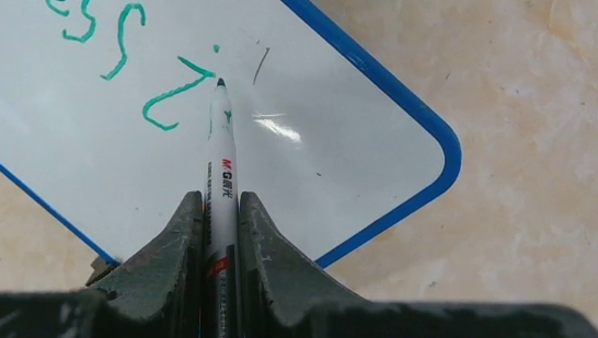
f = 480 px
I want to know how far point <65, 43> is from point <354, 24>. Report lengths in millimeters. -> 206 mm
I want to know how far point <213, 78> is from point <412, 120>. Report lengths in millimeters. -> 83 mm
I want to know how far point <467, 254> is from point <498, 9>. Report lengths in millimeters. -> 185 mm
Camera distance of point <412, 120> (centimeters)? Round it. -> 19 cm
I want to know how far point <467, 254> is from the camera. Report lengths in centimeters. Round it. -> 38 cm
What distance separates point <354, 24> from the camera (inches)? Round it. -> 14 in
